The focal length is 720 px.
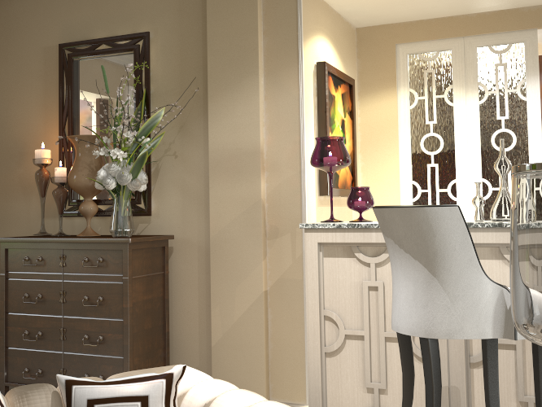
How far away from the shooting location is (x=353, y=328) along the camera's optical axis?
3.01 metres

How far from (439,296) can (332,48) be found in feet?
6.97

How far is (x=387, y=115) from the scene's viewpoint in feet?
14.7

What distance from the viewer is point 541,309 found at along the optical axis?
3.70 feet

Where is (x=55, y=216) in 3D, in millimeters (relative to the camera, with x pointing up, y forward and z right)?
(-78, 4059, -1231)

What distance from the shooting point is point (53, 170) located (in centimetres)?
407

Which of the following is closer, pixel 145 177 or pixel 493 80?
pixel 145 177

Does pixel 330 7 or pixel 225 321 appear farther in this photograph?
pixel 330 7

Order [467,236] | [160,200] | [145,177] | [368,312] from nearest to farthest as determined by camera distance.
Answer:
[467,236]
[368,312]
[145,177]
[160,200]

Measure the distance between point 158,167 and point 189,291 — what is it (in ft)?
2.21

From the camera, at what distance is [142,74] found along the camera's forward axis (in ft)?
12.6

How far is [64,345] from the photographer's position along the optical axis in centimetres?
350

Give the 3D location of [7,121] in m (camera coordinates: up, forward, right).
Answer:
(0.49, 4.19, -1.57)

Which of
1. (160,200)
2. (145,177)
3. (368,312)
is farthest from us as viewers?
(160,200)

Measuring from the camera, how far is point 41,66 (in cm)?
410

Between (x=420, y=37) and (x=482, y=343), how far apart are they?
2323mm

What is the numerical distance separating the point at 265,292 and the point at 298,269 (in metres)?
0.20

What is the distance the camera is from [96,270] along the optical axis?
3435mm

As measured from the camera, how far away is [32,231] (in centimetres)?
412

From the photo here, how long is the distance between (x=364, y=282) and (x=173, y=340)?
49.3 inches

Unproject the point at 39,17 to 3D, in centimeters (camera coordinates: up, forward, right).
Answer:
(109, 411, -136)

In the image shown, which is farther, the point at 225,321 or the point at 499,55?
the point at 499,55

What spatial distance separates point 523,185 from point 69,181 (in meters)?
2.89
